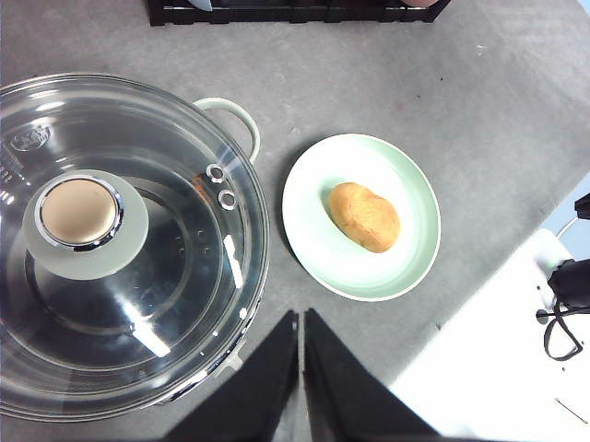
### I want to know how far the lid knob at (78,209) is from the potato at (367,218).
Around 29 cm.

### How wide does the green plate measure?
Around 20 cm.

### Estimate the actual length of the potato.
Around 9 cm.

### Tell me if the potato is wider than 13 cm. Yes or no?
No.

